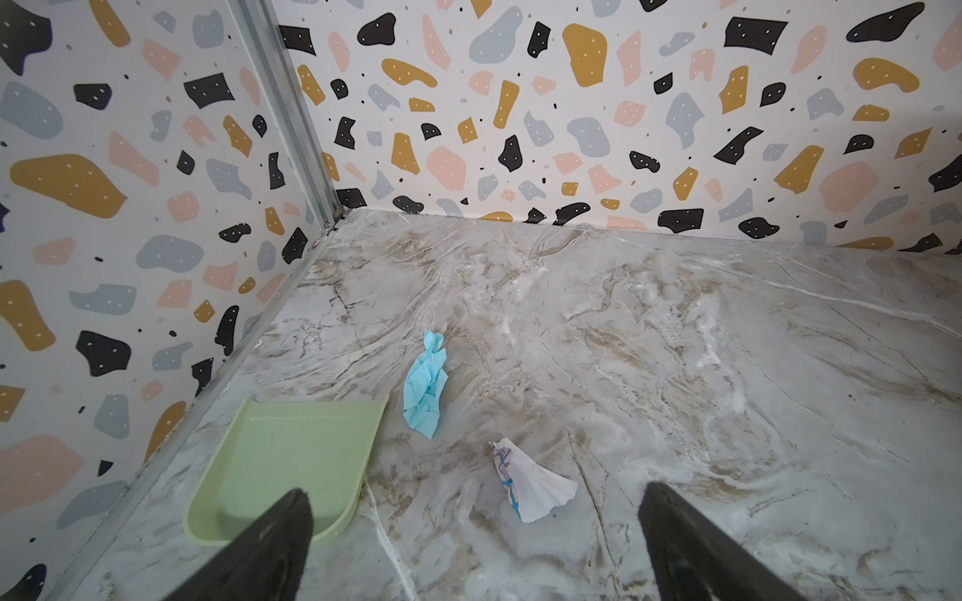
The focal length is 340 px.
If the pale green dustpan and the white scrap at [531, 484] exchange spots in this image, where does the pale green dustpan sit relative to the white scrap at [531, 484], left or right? right
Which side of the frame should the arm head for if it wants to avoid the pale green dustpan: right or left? right
